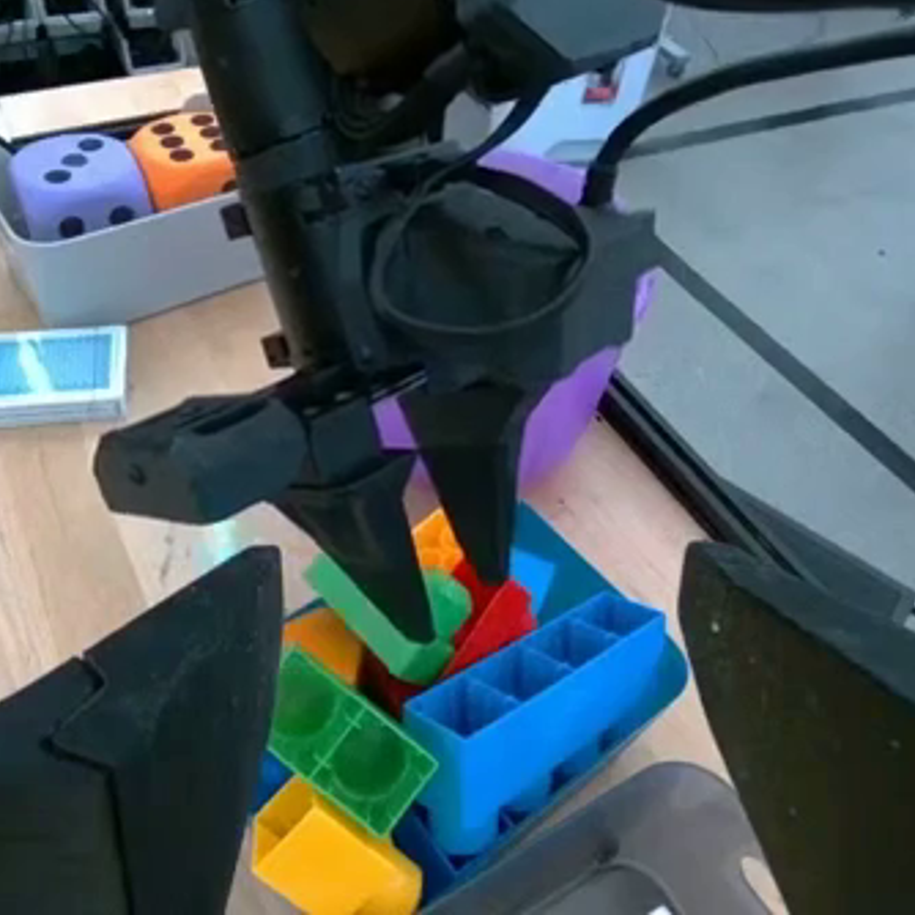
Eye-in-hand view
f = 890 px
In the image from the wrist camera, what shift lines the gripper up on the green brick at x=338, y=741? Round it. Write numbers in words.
left by three centimetres; down by fifteen centimetres

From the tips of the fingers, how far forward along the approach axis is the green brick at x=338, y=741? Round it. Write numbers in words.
fifteen centimetres

